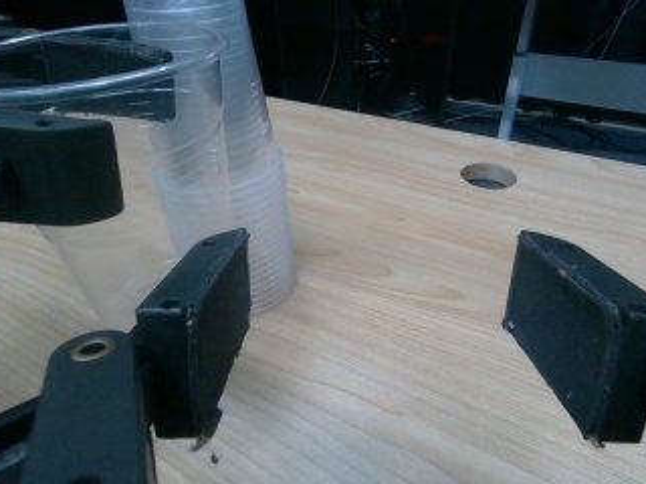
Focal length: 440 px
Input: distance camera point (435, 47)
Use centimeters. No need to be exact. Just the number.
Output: 198
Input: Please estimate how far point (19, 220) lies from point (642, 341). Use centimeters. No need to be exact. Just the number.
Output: 12
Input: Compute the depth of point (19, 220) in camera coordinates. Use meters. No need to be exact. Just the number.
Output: 0.10
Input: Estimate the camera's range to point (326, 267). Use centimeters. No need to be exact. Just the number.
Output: 31
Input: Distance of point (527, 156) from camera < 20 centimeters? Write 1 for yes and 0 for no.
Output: 0
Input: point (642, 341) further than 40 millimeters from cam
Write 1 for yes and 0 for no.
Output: 1
